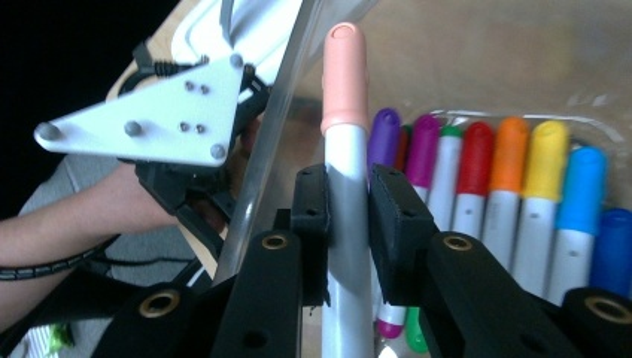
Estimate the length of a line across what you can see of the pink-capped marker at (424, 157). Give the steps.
Actual size ≈ 1.6 cm
Endpoints: (409, 154), (435, 159)
Size in the image = sqrt((435 - 409)^2 + (159 - 154)^2) = 26 px
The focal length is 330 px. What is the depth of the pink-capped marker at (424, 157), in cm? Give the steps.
Depth = focal length * actual size / size in the image = 330 * 1.6 / 26 = 20.3 cm
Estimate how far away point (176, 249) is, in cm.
107.6
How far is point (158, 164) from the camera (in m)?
0.181
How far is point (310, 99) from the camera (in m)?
0.261
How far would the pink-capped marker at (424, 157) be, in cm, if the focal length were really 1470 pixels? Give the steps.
Depth = focal length * actual size / size in the image = 1470 * 1.6 / 26 = 90.5 cm
